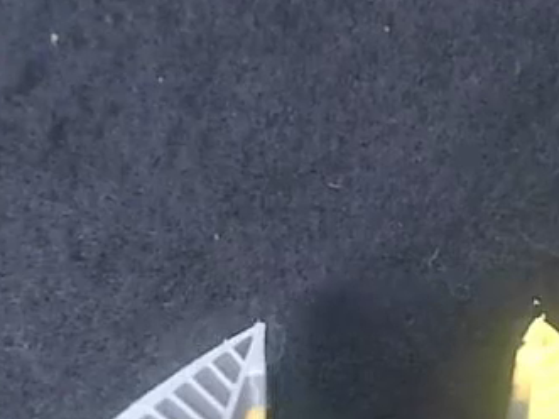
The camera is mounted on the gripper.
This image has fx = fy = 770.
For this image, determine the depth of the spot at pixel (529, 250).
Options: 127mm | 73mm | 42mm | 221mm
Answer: 127mm
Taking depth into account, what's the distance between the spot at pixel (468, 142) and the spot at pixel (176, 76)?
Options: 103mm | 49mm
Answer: 49mm
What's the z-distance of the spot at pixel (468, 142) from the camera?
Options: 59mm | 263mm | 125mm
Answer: 125mm
